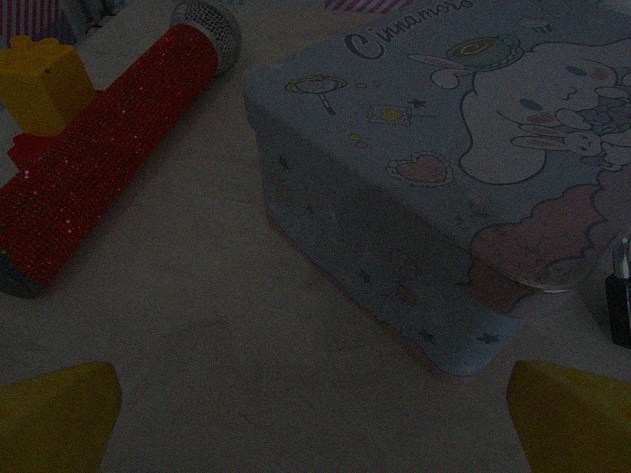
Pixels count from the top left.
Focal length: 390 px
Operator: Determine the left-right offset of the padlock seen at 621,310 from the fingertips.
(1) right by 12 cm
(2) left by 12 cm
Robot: (1) right by 12 cm
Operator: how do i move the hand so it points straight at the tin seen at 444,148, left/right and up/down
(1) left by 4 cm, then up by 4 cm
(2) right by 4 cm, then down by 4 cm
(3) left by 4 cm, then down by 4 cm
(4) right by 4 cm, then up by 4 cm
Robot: (4) right by 4 cm, then up by 4 cm
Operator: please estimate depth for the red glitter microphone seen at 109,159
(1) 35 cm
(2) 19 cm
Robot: (2) 19 cm
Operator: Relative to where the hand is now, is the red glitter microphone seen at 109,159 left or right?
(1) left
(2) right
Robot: (1) left
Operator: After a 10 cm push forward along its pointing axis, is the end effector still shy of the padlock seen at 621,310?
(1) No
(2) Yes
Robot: (1) No
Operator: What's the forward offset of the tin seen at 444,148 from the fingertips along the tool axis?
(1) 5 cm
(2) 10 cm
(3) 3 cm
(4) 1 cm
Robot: (1) 5 cm
